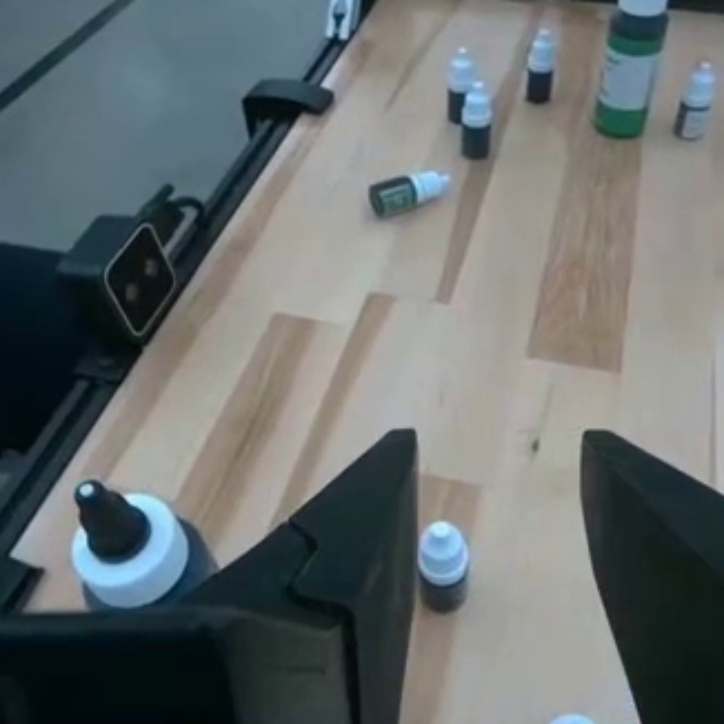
Q: The dark nozzle at pixel (x=114, y=525), left of the hand or right of it?
A: Looks like left.
Q: Quick one: in the hand's frame, is the dark nozzle at pixel (x=114, y=525) up or down from the tool line, and how far, in m?
A: Moving 0.053m down aligns it.
Q: What's the depth to the dark nozzle at pixel (x=114, y=525), in m?
A: Around 0.181m.
